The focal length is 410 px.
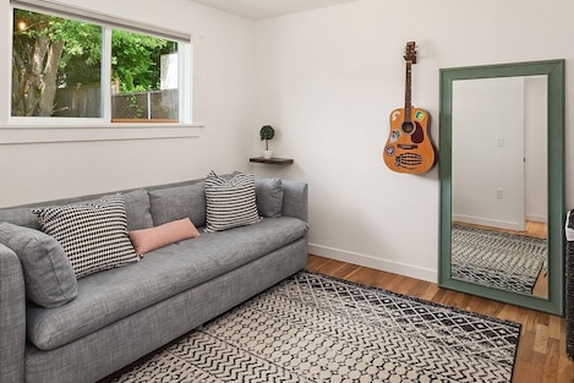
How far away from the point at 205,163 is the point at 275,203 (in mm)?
851

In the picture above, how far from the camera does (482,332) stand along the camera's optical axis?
2506 mm

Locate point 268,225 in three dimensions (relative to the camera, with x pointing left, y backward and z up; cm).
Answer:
(14, -320, -26)

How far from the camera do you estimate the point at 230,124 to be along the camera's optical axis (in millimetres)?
4056

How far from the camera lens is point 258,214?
3457mm

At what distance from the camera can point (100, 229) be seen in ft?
7.86

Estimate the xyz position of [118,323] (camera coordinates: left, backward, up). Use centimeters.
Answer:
(83, -209, -64)

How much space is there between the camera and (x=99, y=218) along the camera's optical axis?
2.44 m

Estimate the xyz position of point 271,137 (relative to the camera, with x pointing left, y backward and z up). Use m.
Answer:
(0.15, -4.07, 0.54)

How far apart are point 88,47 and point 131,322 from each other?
80.2 inches

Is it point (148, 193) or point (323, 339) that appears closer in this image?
point (323, 339)

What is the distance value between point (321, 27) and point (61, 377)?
3.21 m

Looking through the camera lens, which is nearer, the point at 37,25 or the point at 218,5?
the point at 37,25

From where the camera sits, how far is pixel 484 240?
3.05 metres

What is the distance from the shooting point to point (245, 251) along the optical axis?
9.15 ft

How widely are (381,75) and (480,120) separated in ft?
2.93

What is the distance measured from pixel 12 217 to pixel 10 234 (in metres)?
0.45

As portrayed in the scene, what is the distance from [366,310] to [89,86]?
2.57 m

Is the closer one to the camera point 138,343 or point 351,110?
point 138,343

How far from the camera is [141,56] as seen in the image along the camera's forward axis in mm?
3364

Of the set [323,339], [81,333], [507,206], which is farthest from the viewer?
[507,206]

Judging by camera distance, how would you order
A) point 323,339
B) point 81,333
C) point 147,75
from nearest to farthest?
point 81,333, point 323,339, point 147,75

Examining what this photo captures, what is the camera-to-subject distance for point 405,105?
3159mm
